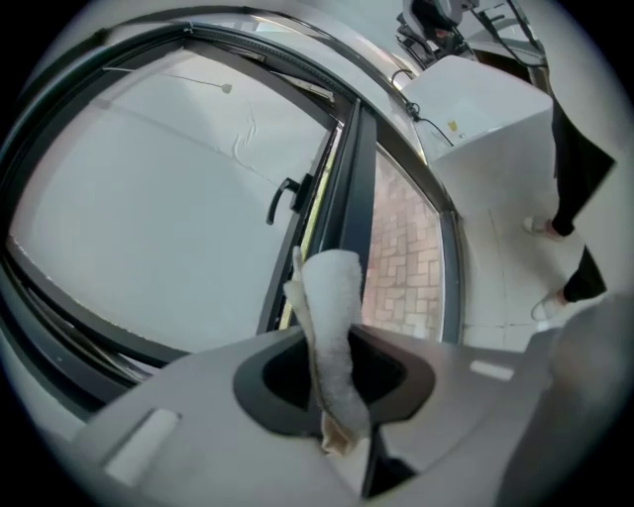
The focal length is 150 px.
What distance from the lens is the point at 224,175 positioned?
0.26m

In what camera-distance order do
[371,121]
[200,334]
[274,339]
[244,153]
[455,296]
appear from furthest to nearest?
[455,296] → [371,121] → [244,153] → [200,334] → [274,339]

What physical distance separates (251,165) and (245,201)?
3.78 inches

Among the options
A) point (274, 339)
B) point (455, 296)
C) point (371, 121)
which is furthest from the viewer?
point (455, 296)

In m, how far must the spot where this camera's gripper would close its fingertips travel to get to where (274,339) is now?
0.05

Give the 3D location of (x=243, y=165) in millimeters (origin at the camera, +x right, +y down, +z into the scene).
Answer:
(-177, -192, 290)

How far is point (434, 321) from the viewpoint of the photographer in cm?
61.1

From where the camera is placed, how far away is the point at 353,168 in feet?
0.87

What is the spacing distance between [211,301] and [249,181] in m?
0.26

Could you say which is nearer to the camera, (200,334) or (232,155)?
(200,334)

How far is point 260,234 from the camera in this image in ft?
0.96

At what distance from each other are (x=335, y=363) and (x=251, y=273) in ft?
0.78

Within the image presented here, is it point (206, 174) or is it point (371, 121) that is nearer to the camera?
point (206, 174)

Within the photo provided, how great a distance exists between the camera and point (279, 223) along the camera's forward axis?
32.1 centimetres

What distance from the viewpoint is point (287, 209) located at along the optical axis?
1.109 feet

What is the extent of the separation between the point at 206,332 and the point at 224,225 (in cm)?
19.8

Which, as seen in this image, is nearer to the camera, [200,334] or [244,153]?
[200,334]

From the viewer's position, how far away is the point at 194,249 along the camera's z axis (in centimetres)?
21.6

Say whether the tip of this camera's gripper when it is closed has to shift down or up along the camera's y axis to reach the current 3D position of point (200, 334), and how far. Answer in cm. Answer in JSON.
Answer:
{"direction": "down", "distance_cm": 9.1}

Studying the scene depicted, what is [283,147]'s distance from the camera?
36.3cm

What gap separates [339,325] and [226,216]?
28.2 cm

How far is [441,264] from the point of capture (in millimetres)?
676

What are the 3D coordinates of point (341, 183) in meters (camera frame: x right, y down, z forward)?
(0.034, -0.113, 0.239)

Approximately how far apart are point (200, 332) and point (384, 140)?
84.0 centimetres

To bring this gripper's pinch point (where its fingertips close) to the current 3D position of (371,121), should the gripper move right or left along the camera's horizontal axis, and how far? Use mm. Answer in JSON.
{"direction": "right", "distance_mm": 164}

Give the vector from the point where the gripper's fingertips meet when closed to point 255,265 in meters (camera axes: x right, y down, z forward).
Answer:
(-0.138, -0.022, 0.168)

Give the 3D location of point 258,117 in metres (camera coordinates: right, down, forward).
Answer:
(-0.181, -0.380, 0.324)
